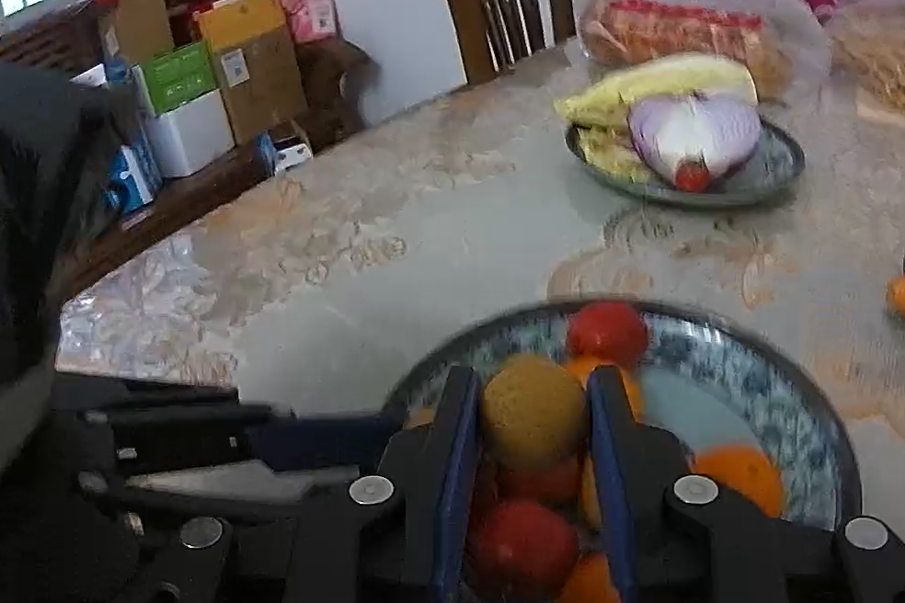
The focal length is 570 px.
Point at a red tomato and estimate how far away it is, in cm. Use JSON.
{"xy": [610, 332], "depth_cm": 21.4}
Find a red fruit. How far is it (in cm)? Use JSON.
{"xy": [523, 547], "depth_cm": 14.5}
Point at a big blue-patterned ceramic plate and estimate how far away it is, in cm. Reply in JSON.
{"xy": [717, 385], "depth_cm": 22.1}
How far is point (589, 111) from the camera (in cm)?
39.5
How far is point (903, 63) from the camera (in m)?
0.49
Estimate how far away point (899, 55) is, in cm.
49.8
